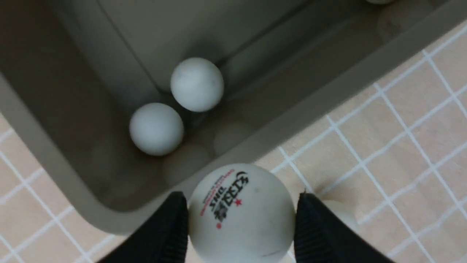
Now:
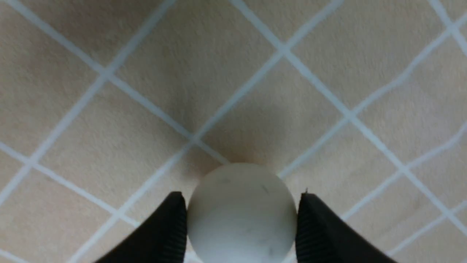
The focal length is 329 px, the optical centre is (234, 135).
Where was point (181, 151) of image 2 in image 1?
hidden
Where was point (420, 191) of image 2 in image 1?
[426, 251]
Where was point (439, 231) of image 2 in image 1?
out of view
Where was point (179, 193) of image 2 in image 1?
on the gripper
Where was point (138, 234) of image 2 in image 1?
on the gripper
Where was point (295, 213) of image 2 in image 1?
on the gripper
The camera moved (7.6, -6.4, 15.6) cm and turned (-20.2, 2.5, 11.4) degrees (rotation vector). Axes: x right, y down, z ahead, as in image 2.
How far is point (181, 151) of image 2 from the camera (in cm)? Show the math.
Same point in image 1: hidden, so can't triangulate
Estimated depth ≈ 12.9 cm
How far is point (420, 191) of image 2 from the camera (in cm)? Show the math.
Same point in image 1: (426, 251)
Lens distortion: small
With the camera's turn undone = (426, 251) rotated by (20.2, -2.5, -11.4) degrees = (407, 94)
Disparity in y = 94 - 191 = -97 px
Pixels from centre = 94 - 135 = -41 px
Depth = (focal length * move down - pixels from centre * move ahead) / disparity = (329 * (-6.4) - (-41) * 15.6) / (-97) = (-2105.6 - (-639.6)) / (-97) = -1466 / (-97) = 15.1 cm
